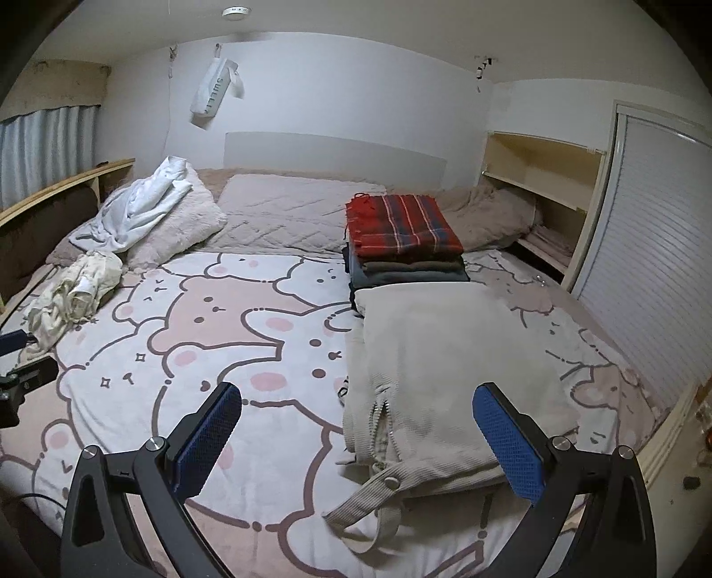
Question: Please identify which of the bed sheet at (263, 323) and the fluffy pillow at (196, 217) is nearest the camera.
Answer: The bed sheet.

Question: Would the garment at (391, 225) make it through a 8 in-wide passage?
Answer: No.

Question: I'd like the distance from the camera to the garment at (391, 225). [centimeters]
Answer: 63.0 cm.

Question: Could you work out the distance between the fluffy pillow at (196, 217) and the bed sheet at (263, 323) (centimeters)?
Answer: 50.1 cm.

